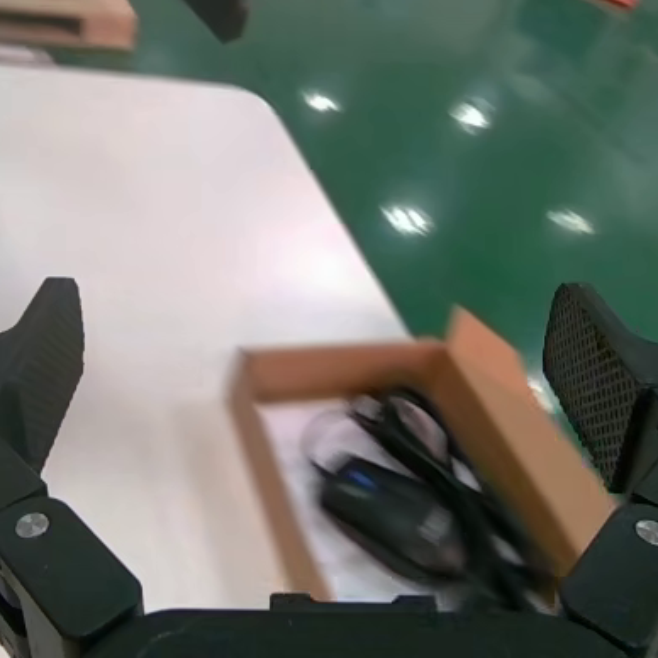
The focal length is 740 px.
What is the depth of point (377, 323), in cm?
65.5
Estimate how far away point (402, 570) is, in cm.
48.0
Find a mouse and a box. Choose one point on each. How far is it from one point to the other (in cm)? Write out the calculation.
Mouse: at (382, 506), depth ≈ 49.5 cm
Box: at (467, 370), depth ≈ 56.2 cm
Gap in the image plane ≈ 11.0 cm
Depth gap = 56.2 − 49.5 = 6.7 cm
Straight-line distance = √(gap in the image plane² + depth gap²) = √(11.0² + 6.7²) = 12.9 cm
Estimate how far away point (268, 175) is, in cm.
79.4
